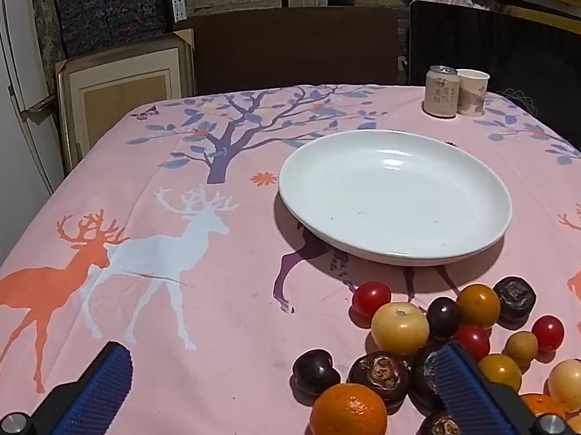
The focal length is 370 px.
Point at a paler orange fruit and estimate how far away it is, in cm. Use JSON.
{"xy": [348, 415], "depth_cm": 18.7}
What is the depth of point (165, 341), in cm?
27.3
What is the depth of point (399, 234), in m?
0.355
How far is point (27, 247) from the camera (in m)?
0.370
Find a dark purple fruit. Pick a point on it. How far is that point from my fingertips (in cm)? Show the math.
Where the fingertips would meet: at (281, 339), depth ~ 13.1 cm
Dark purple fruit: at (315, 372), depth ~ 22.8 cm
Ahead = object depth - fingertip depth = 22.8 - 13.1 = 9.7 cm
Right of the fingertips ~ 2.2 cm
Down from the fingertips ~ 4.8 cm
Straight-line distance = sqrt(ahead**2 + right**2 + down**2) = sqrt(9.7**2 + 2.2**2 + 4.8**2) = 11.0 cm
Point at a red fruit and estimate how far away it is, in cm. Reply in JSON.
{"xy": [475, 339], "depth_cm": 23.2}
